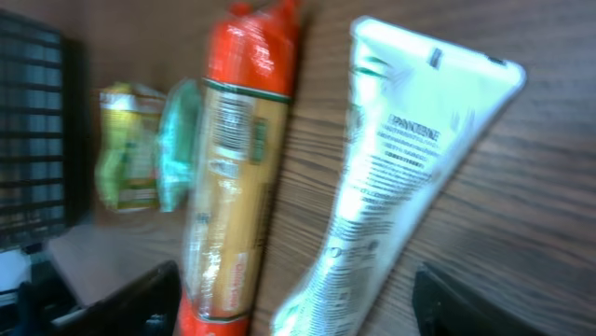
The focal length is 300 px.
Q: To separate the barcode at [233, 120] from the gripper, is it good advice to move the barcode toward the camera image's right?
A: no
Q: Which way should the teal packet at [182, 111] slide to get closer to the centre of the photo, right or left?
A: right
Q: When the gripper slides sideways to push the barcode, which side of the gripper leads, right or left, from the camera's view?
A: left
